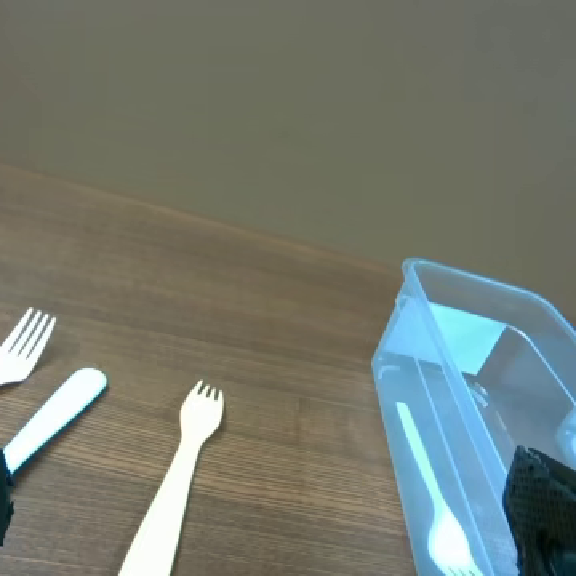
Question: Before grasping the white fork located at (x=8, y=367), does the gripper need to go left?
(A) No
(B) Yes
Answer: B

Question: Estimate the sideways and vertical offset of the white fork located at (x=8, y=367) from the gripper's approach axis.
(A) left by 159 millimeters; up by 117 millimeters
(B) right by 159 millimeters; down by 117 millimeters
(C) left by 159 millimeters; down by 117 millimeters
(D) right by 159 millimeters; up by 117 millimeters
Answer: C

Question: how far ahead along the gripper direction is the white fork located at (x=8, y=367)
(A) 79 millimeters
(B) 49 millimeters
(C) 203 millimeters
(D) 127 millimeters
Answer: C

